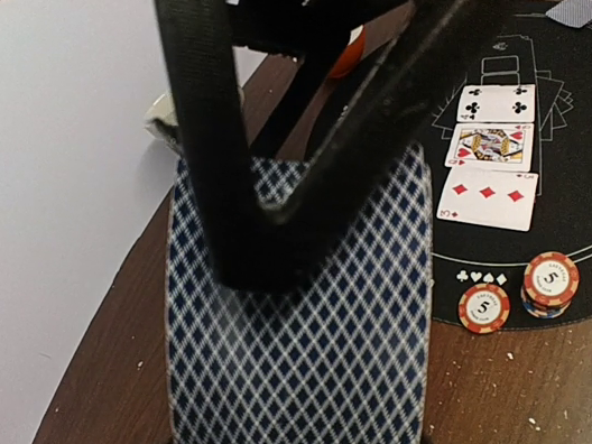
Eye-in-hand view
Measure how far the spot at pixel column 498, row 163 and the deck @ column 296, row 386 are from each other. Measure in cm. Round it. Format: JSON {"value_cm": 32}
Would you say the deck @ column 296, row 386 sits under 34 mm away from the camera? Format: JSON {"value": false}
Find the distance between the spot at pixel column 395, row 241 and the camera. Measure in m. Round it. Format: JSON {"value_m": 0.07}
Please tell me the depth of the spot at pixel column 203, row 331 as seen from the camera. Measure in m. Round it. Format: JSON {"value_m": 0.07}
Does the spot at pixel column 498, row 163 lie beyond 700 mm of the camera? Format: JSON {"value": false}
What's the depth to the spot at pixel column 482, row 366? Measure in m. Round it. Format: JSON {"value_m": 0.23}
